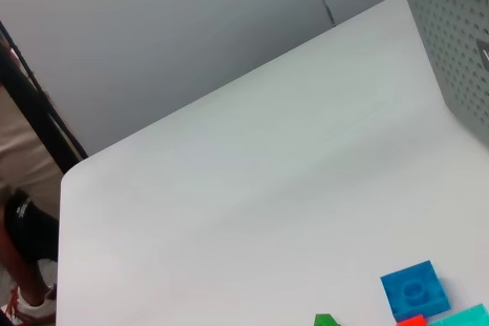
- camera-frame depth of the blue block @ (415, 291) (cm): 37.1
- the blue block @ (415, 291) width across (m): 0.031
